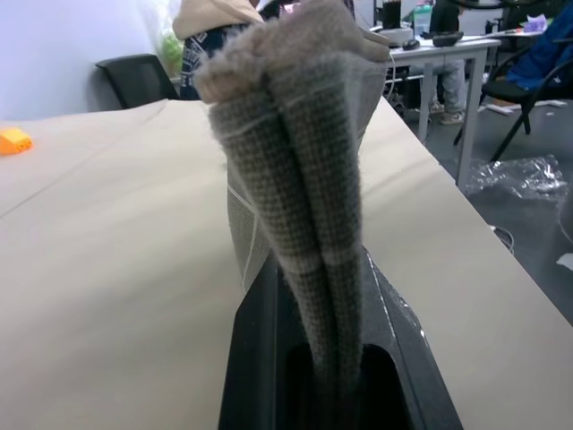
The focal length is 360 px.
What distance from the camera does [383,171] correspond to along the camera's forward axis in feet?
1.044

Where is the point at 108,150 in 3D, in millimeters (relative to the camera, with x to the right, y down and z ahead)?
(-248, -93, 488)

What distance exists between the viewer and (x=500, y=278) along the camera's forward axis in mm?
184

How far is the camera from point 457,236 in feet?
0.724

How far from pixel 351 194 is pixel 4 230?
0.350 m

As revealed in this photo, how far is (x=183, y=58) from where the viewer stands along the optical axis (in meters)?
0.976

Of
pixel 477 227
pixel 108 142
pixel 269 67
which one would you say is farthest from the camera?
pixel 108 142

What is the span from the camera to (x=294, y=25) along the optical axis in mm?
62

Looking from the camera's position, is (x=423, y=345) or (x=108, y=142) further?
(x=108, y=142)

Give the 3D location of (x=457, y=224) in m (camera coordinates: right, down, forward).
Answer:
(0.113, 0.005, 0.233)

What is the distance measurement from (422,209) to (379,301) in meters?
0.203

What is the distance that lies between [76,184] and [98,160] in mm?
84

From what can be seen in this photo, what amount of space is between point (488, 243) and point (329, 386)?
187mm

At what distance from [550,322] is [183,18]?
41.51 inches

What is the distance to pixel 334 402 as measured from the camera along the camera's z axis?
0.064 meters

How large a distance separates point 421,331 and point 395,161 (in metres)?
0.289

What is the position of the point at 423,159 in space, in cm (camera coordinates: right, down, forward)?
(12.7, -5.3, 33.0)

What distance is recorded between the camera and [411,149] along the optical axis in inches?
14.13

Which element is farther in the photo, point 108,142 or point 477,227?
point 108,142

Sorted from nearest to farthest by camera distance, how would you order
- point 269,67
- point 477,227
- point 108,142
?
point 269,67 → point 477,227 → point 108,142

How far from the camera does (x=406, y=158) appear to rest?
1.111ft

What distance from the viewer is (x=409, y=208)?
0.845 ft
